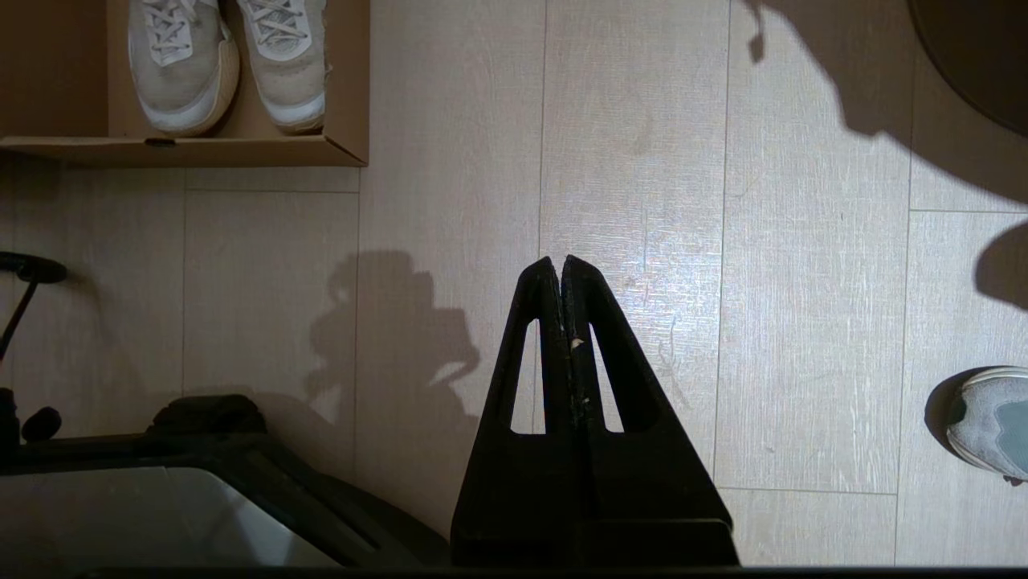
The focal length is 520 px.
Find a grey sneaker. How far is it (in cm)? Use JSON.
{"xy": [986, 433], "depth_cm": 51.7}
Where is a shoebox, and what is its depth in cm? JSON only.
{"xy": [73, 119], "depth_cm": 55.4}
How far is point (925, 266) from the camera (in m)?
0.561
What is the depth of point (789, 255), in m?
0.568
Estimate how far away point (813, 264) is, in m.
0.567
